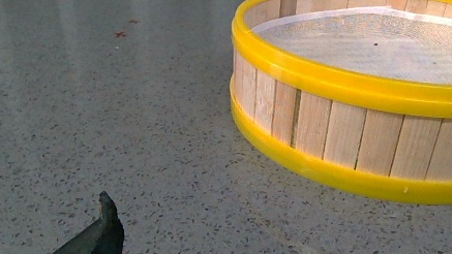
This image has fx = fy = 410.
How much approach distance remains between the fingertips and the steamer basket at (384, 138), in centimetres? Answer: 9.8 centimetres
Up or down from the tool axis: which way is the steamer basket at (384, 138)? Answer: down
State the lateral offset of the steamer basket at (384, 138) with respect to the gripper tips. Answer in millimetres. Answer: right: 55 millimetres
